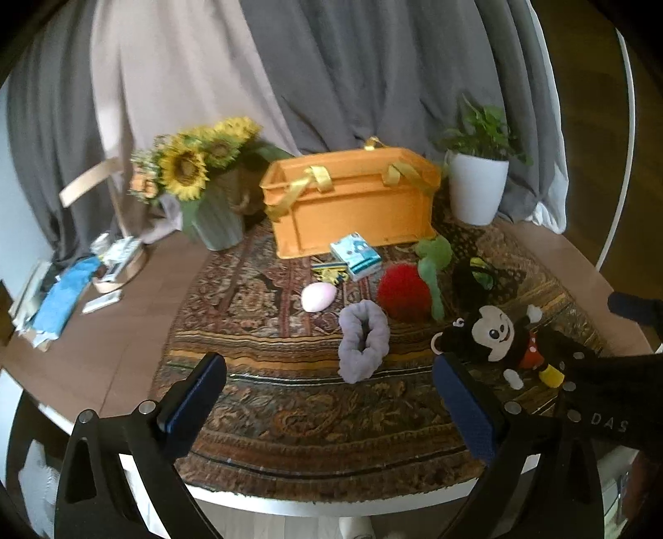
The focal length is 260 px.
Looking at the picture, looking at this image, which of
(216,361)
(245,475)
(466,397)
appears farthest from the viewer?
(245,475)

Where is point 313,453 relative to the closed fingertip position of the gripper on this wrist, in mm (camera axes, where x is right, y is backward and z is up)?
(-15, -70, -126)

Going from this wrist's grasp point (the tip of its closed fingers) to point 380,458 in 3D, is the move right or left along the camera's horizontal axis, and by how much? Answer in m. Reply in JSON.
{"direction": "right", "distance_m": 0.047}

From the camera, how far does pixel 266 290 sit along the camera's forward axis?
1.278ft

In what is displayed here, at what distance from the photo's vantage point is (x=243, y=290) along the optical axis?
39.7 centimetres

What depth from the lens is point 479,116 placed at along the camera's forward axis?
0.380m

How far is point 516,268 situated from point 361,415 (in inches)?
14.24

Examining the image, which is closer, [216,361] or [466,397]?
[466,397]

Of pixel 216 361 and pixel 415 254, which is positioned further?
pixel 415 254

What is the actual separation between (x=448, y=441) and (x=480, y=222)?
1.507 ft

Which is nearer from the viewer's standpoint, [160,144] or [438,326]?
[438,326]

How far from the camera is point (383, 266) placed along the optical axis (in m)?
0.405

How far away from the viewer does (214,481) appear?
175 millimetres

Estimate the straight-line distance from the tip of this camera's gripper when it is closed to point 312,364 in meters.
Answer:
0.163

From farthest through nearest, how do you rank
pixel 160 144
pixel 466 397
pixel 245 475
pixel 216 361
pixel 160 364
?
pixel 160 144, pixel 160 364, pixel 245 475, pixel 216 361, pixel 466 397

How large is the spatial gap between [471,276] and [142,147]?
2.505ft

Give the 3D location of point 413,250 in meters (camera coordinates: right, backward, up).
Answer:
(0.150, -0.432, 0.056)

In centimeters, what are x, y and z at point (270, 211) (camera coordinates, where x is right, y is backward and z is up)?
(-9.4, -39.3, 11.3)

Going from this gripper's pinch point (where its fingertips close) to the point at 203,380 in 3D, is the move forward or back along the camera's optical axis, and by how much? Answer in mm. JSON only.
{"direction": "back", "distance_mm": 47}

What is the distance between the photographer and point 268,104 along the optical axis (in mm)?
497

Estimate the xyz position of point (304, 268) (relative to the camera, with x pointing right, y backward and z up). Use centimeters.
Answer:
(-4.1, -42.4, 2.2)

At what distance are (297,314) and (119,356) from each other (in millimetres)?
321

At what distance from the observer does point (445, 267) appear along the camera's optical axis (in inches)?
15.14

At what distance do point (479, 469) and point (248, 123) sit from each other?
62.7 cm

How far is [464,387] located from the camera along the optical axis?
0.257 ft

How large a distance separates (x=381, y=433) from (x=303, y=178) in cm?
33.6

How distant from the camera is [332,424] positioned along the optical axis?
0.222m
